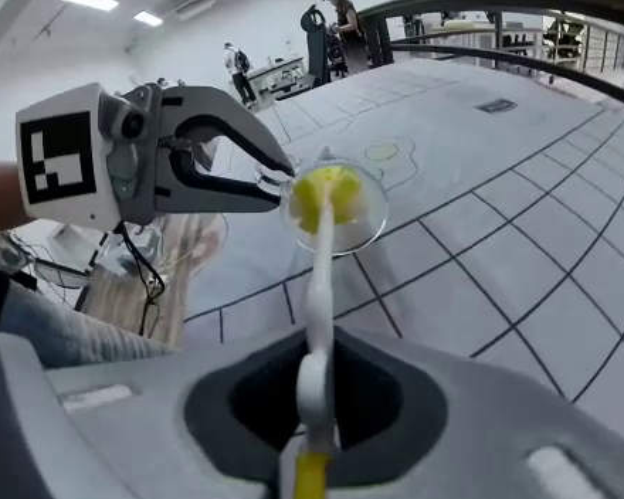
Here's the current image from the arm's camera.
Query: How far from the surface at <251, 275> is the brush at pixel <316, 288> (cm)? Tell me briefly.
Result: roughly 12.7 centimetres
Query: When you look at this picture and think about how far things are from the camera, which would you say is nearer, the surface at <434, 85> or the brush at pixel <316, 288>? Tell me briefly.
Result: Pretty sure it's the brush at pixel <316, 288>.
Query: In this picture, how far from the camera is the surface at <278, 243> (cm)? Tell me briefly.
Result: The depth is 22.6 centimetres.
Query: What is the true 3D distance from the surface at <454, 294> to the surface at <155, 202> (cm)? Tell me briefly.
Result: Somewhere around 23.2 centimetres.
Query: Depth to the surface at <454, 294>, please. Answer in cm. Tell me briefly.
Result: Roughly 13.7 centimetres.
